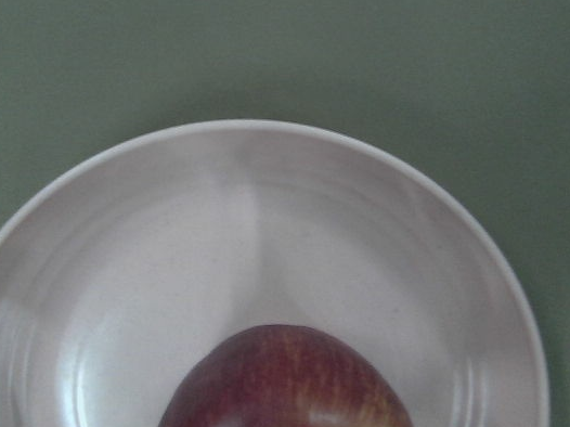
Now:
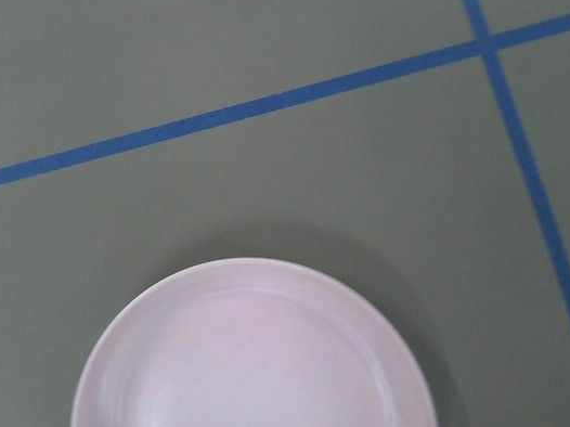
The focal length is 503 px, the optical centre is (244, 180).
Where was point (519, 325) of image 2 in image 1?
out of view
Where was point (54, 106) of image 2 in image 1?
out of view
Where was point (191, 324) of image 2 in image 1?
[178, 221]
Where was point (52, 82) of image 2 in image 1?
out of view
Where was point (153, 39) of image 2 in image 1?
out of view
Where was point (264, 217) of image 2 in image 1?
[330, 65]
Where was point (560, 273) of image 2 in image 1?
out of view
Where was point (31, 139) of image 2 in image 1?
out of view
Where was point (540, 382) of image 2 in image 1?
out of view
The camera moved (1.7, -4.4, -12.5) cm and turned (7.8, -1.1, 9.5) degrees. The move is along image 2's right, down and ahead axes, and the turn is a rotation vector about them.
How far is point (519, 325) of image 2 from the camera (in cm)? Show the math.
In image 1: out of view, so can't triangulate
Depth by eye ≈ 30.2 cm
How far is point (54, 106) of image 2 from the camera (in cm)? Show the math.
In image 1: out of view, so can't triangulate
Depth by eye ≈ 32.0 cm
